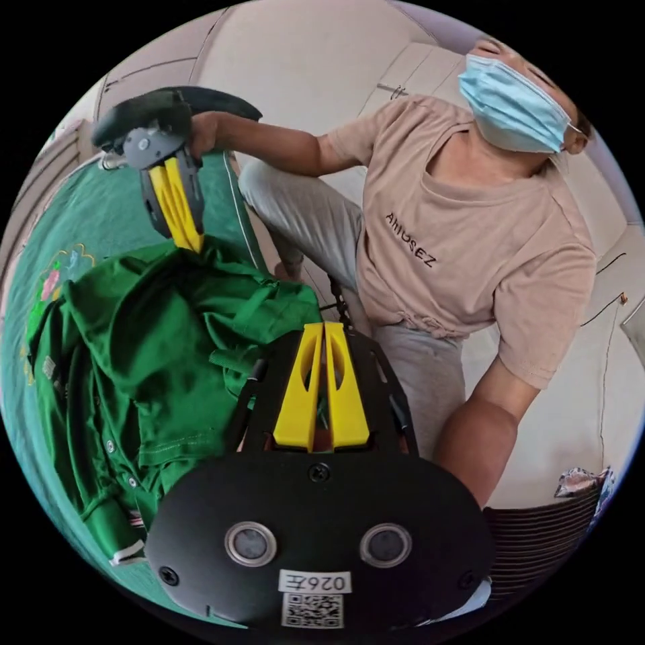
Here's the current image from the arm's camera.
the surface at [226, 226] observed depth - 28cm.
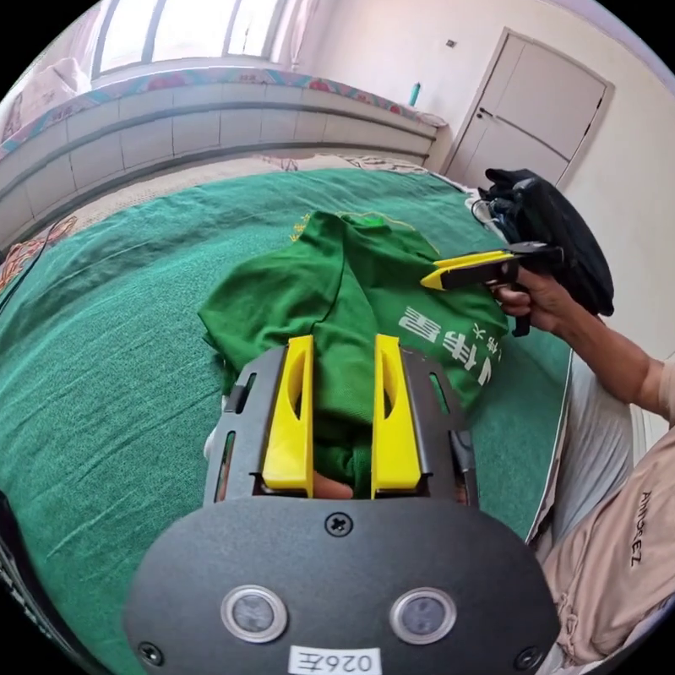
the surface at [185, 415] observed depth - 17cm.
